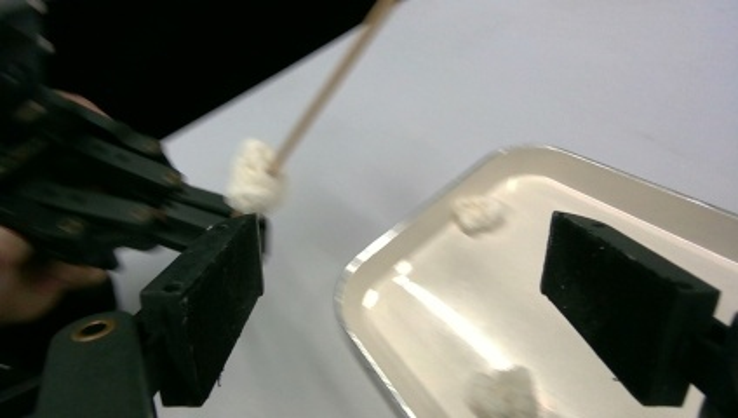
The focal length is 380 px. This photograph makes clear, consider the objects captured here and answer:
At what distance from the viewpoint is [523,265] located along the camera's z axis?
18.5 cm

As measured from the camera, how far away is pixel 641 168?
0.666 ft

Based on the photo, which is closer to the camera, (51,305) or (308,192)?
(51,305)

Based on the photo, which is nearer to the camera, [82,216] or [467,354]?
[82,216]

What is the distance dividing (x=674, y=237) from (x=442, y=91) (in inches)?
8.06

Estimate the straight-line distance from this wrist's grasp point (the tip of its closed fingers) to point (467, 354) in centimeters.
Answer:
8.4

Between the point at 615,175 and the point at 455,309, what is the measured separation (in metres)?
0.102

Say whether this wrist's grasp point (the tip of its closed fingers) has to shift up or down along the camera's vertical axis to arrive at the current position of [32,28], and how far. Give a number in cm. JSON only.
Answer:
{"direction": "up", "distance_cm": 7.2}

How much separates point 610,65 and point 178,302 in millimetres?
319

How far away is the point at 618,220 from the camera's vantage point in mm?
184

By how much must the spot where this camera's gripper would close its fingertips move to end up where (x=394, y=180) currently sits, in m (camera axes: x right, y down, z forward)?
(0.009, -0.026, 0.152)

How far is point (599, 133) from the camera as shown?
9.10 inches

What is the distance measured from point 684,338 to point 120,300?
1.023 feet

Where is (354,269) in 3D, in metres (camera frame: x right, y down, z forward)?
(-0.007, 0.031, 0.197)

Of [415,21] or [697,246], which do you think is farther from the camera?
[415,21]

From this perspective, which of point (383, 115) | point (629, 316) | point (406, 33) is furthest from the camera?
point (406, 33)

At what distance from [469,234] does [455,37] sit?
26.3 centimetres

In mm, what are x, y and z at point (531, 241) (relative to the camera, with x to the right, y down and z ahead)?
(83, 17, 193)

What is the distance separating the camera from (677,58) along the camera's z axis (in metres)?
0.254

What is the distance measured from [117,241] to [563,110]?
267 millimetres

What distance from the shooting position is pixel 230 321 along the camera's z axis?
8.3 cm

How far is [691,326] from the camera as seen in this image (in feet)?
0.200

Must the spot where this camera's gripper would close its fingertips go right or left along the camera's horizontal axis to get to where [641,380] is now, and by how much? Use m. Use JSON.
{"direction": "right", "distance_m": 0.040}

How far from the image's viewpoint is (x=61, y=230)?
0.438 feet

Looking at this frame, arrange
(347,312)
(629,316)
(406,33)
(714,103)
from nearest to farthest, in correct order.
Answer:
1. (629,316)
2. (347,312)
3. (714,103)
4. (406,33)

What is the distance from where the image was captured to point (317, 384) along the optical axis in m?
0.180

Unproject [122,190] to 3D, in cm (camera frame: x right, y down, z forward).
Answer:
(-10.6, -0.8, 16.2)
